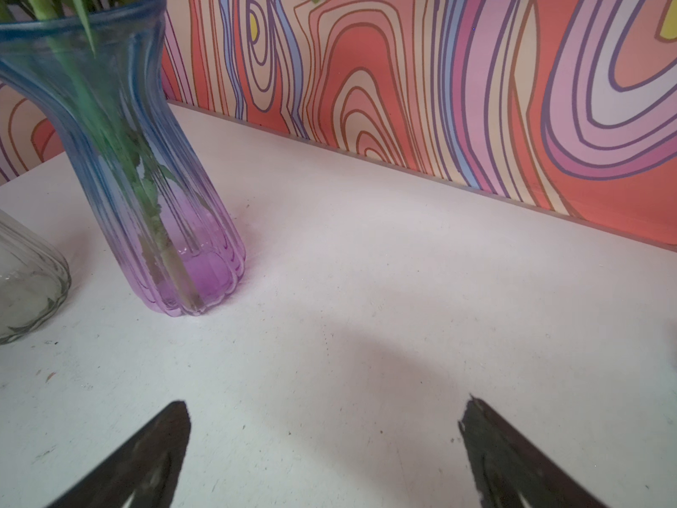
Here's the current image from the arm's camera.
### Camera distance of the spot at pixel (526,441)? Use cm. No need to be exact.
It's 8 centimeters away.

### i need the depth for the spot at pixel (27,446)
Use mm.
About 201 millimeters.

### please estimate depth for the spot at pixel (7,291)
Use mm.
Maybe 278 millimeters.

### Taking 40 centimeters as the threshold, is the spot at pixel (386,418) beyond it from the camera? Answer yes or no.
No

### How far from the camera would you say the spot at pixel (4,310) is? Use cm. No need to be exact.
The depth is 27 centimeters.

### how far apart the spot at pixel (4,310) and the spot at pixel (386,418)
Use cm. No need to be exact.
Looks like 38 centimeters.

